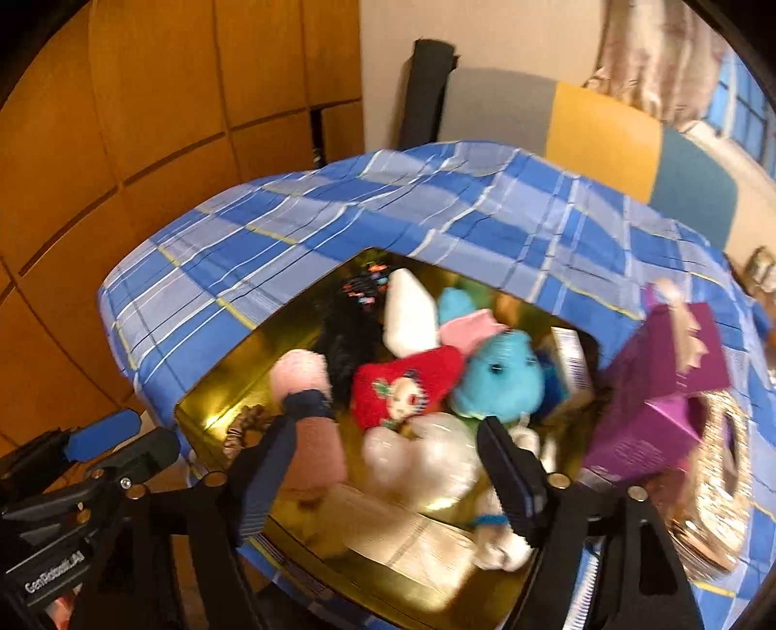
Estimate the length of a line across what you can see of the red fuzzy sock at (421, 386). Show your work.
Actual span ≈ 8.5 cm
Endpoints: (352, 403), (460, 377)
Span in the image = √((460 - 352)² + (403 - 377)²) = 111 px
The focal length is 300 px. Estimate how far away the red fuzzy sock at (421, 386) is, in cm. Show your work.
Depth = focal length · actual span / span in the image = 300 · 8.5 / 111 = 23.0 cm
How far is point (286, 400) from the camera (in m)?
0.221
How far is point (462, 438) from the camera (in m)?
0.184
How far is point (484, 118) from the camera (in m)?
0.756
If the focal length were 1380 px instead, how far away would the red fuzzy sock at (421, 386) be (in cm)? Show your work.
Depth = focal length · actual span / span in the image = 1380 · 8.5 / 111 = 105.7 cm
